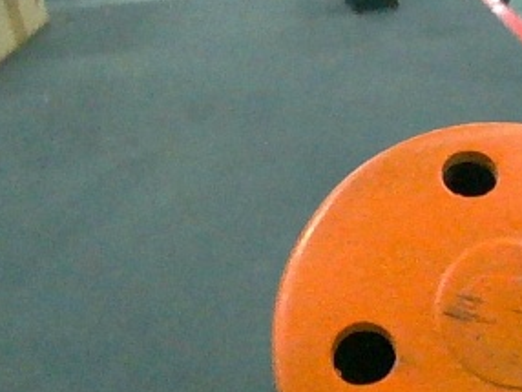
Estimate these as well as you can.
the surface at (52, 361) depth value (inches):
20.8
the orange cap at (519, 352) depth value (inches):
2.4
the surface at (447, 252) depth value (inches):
2.5
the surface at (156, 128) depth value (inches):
34.7
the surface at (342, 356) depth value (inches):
2.6
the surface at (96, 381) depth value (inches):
19.8
